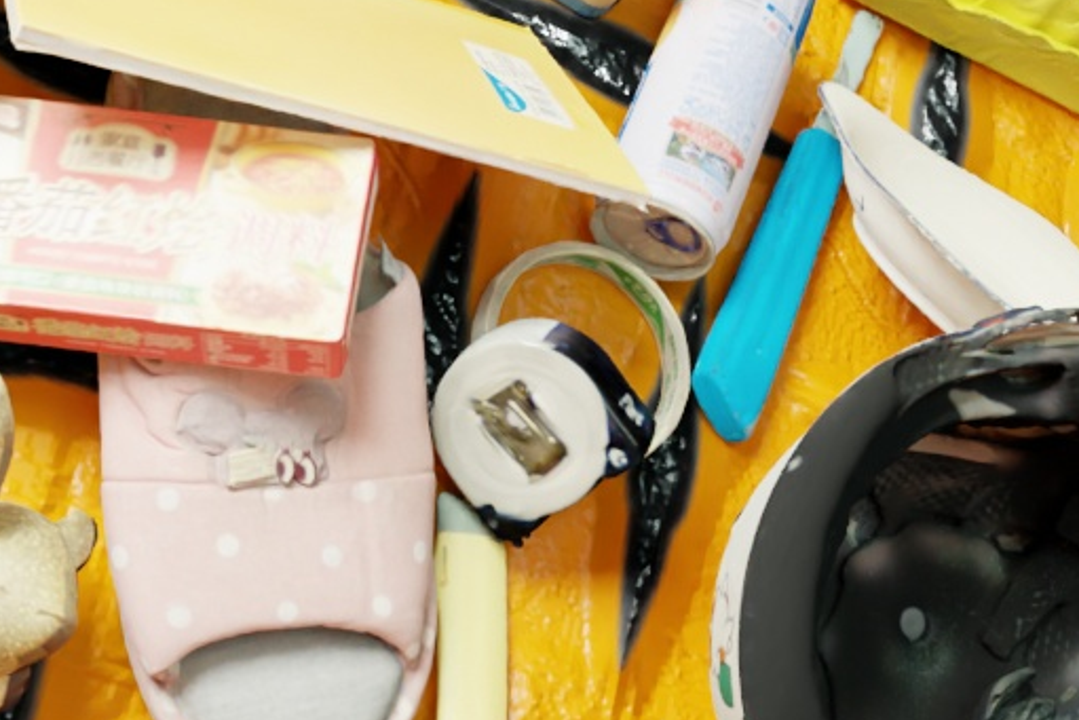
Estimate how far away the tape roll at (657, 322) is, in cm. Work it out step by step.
Edge pixels: (488, 284), (685, 408)
Real size ≈ 8.5 cm
Size in the image = sqrt((685 - 488)^2 + (408 - 284)^2) = 233 px
Focal length ≈ 1940 px
Depth = focal length * real size / size in the image = 1940 * 8.5 / 233 = 70.8 cm
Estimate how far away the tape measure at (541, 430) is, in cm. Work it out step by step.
Edge pixels: (449, 478), (613, 361)
Real size ≈ 6.8 cm
Size in the image = sqrt((613 - 449)^2 + (478 - 361)^2) = 201 px
Depth = focal length * real size / size in the image = 1940 * 6.8 / 201 = 65.6 cm
